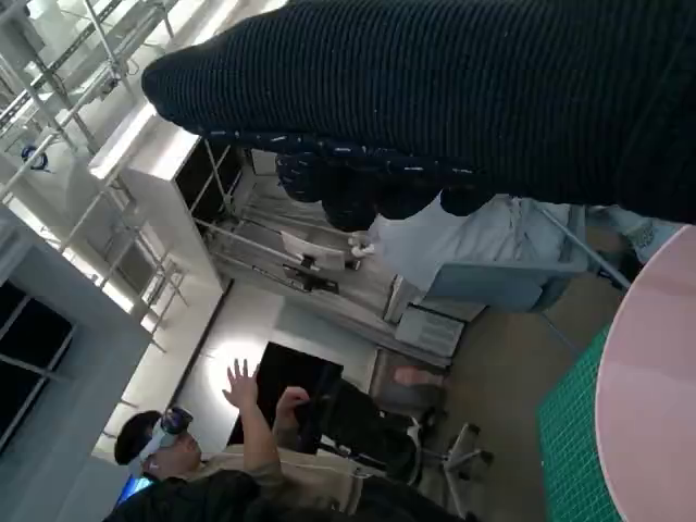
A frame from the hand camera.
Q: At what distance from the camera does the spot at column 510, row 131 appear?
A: It's roughly 68 millimetres from the lens.
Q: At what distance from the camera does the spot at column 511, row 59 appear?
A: It's roughly 65 millimetres from the lens.
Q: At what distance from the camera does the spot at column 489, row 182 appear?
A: It's roughly 75 millimetres from the lens.
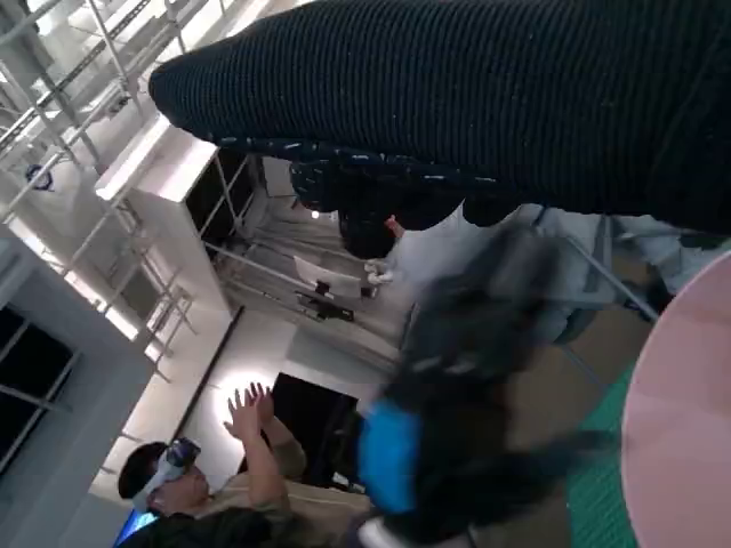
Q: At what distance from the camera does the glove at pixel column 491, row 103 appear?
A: It's roughly 76 millimetres from the lens.
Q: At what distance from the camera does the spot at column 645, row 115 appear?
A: It's roughly 69 millimetres from the lens.
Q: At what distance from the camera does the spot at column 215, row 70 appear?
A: It's roughly 85 millimetres from the lens.
